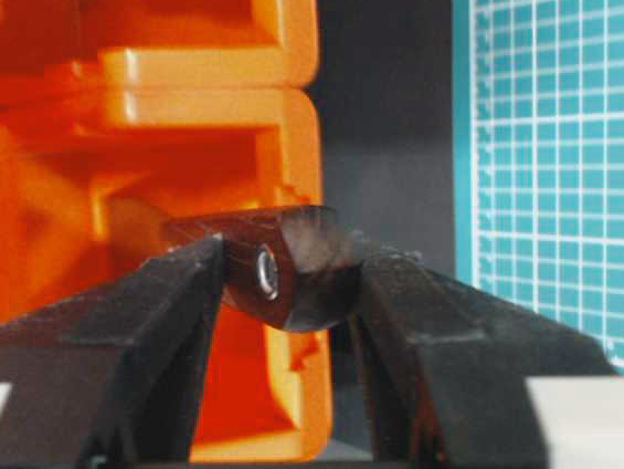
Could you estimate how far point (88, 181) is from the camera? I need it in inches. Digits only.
12.2
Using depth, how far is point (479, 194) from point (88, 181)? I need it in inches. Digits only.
7.0
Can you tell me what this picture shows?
A gripper holds a dark brownish, shiny object above orange bins, with a teal surface marked with a white grid off to the right.
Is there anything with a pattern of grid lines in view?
Yes, there is a grid pattern on the right side.
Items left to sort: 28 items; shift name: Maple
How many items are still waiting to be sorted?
28 items
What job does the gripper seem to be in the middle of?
It seems to be moving a small item into or out of a bin.
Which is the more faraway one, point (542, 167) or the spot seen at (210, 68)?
point (542, 167)
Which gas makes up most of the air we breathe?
Nitrogen
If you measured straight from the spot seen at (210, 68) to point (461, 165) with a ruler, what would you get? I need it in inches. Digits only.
7.2
